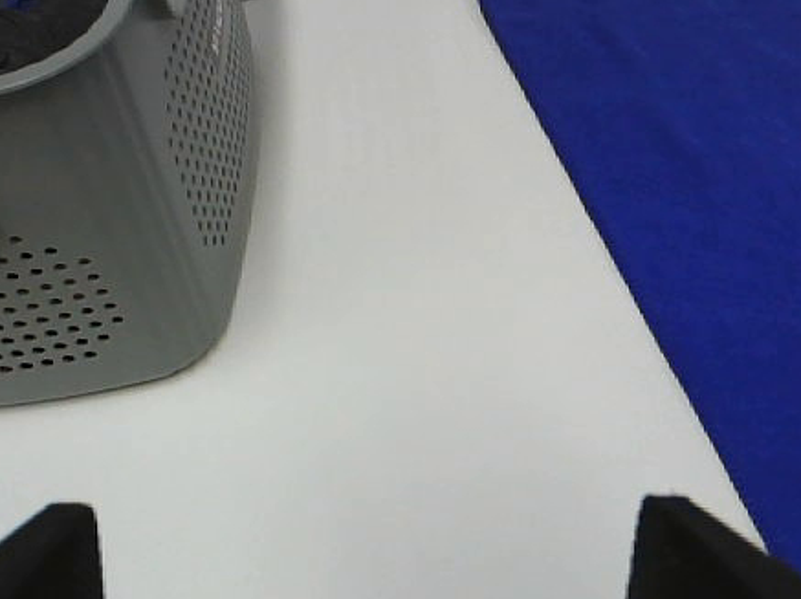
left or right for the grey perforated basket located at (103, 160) left
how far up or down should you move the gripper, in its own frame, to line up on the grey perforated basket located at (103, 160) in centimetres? up 0.8
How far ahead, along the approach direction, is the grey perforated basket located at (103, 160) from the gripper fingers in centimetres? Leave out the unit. 25.3
